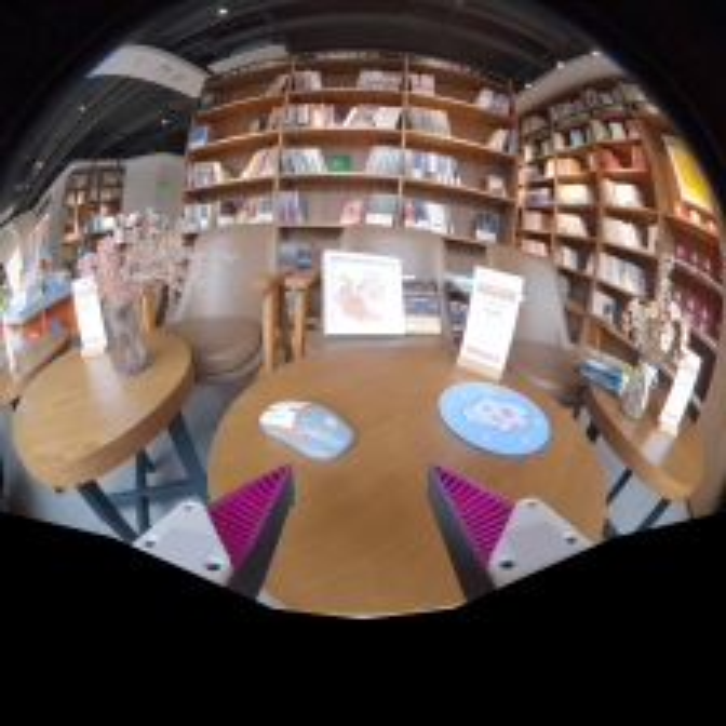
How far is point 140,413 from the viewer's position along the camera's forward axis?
340 mm

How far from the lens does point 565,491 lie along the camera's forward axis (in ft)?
0.90

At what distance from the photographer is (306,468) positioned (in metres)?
0.32

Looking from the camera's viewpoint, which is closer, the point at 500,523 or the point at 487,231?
the point at 500,523

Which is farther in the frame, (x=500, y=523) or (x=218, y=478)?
(x=218, y=478)

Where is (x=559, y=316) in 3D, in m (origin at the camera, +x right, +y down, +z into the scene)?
(0.942, -0.220, 1.114)

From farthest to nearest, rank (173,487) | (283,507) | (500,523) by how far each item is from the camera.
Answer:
(173,487) → (283,507) → (500,523)

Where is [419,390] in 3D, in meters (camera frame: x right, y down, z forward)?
(0.099, 0.051, 0.492)

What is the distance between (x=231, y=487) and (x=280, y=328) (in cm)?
112.5

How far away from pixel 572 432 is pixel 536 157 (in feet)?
12.12

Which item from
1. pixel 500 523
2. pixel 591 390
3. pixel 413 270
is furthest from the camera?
pixel 413 270

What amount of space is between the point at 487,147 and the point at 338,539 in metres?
2.26

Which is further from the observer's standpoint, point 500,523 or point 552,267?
point 552,267

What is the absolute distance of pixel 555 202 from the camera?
7.101ft

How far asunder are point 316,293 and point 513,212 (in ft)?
5.43

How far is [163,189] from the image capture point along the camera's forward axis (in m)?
3.77

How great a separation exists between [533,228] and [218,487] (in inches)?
154.53

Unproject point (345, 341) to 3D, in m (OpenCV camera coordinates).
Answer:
(-0.057, -0.063, 0.900)

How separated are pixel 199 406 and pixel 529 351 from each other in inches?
59.20

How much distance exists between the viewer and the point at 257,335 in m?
0.94

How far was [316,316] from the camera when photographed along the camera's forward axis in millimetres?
2195

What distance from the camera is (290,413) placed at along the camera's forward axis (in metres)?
0.36

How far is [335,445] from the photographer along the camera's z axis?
1.093ft
